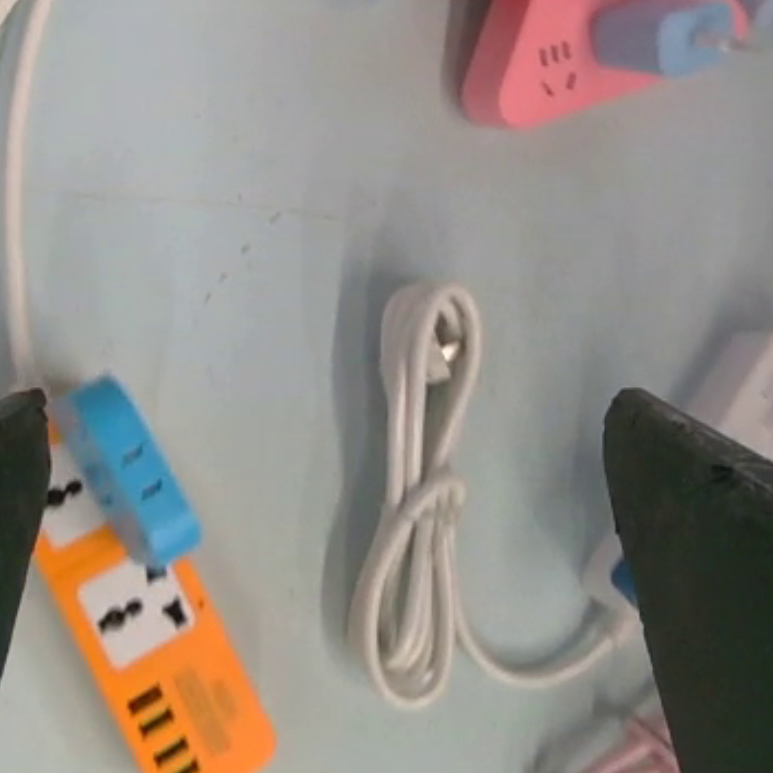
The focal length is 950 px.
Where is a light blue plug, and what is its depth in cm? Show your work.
Location: (660, 36)
Opposite edges: (594, 38), (732, 38)
Apparent size = 732 - 594 = 138 px
True size ≈ 5.7 cm
Distance = focal length · true size / apparent size = 950 · 5.7 / 138 = 39.2 cm
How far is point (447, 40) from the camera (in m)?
0.446
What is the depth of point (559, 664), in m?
0.433
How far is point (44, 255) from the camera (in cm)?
37.7
